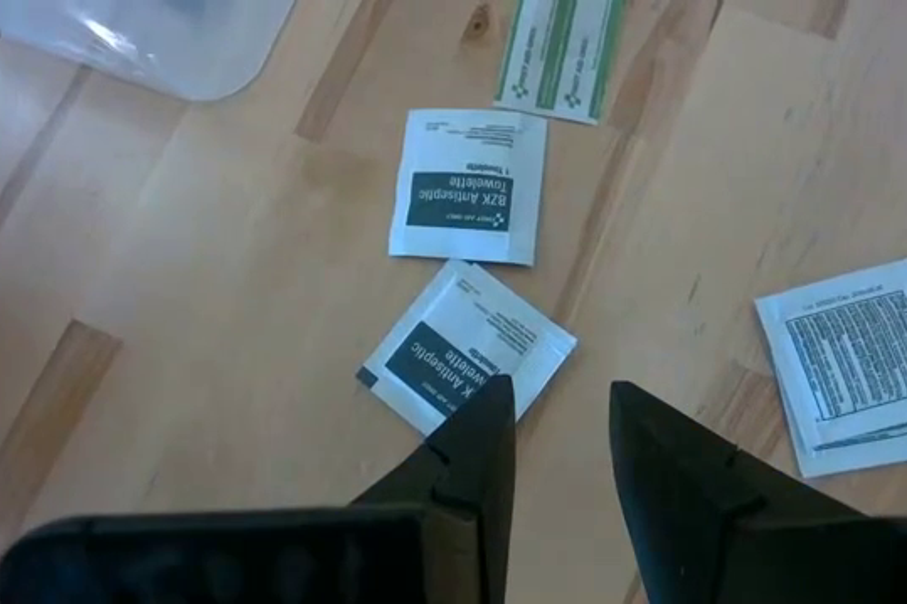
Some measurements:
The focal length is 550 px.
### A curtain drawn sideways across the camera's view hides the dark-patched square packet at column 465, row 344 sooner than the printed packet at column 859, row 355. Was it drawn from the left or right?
left

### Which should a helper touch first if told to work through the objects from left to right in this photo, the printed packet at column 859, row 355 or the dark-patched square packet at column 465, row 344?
the dark-patched square packet

